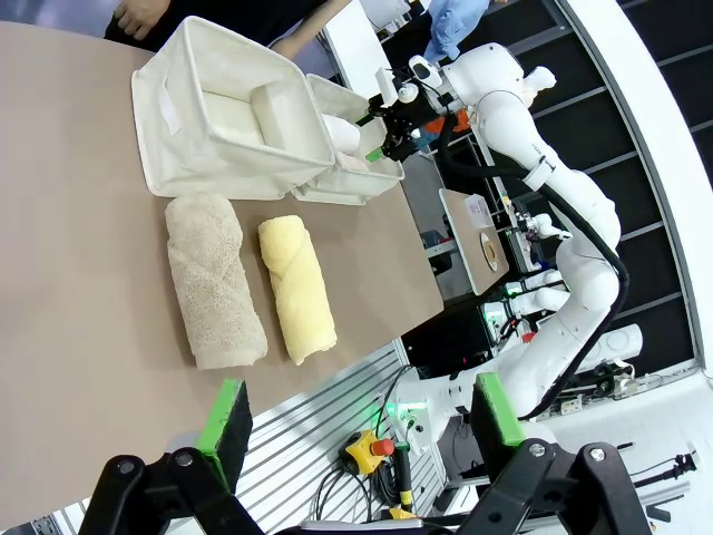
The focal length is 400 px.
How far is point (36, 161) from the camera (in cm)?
34.1
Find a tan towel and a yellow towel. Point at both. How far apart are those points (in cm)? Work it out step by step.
Tan towel: pixel (226, 334), depth ~ 42.2 cm
Yellow towel: pixel (285, 244), depth ~ 58.6 cm
Difference across the image ~ 11.5 cm
Depth difference = 58.6 - 42.2 = 16.4 cm
Total distance = sqrt(difference across the image**2 + depth difference**2) = sqrt(11.5**2 + 16.4**2) = 20.0 cm
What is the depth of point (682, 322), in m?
3.383
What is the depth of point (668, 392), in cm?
314.0
